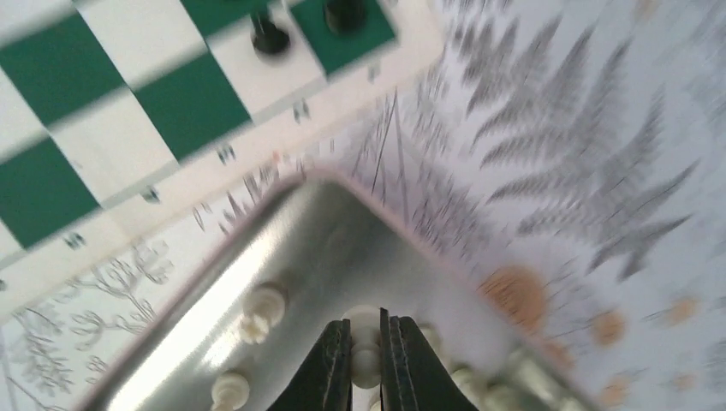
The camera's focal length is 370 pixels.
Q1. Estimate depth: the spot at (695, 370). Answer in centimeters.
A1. approx. 19.9 cm

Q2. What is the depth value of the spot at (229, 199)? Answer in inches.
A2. approx. 6.4 in

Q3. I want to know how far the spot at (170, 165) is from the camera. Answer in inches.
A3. approx. 6.2 in

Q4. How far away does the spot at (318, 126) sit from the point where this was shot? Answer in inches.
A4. approx. 6.4 in

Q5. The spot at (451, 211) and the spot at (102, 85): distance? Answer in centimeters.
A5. approx. 16.1 cm

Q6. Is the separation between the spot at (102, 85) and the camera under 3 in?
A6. no

